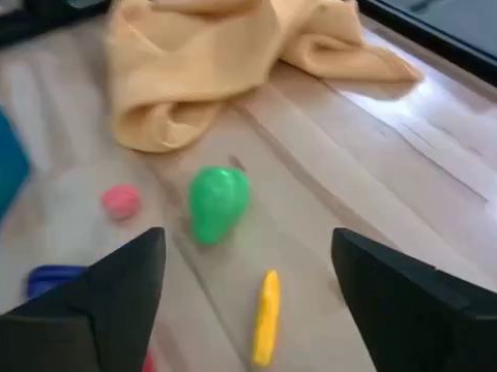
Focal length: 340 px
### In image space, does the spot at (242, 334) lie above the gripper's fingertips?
no

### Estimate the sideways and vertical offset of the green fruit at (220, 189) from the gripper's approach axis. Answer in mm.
left 15 millimetres; down 35 millimetres

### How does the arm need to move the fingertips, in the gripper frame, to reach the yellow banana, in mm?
right 20 millimetres; down 97 millimetres; forward 97 millimetres

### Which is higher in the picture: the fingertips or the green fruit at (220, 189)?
the green fruit at (220, 189)

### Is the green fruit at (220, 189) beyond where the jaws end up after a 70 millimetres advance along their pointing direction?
yes

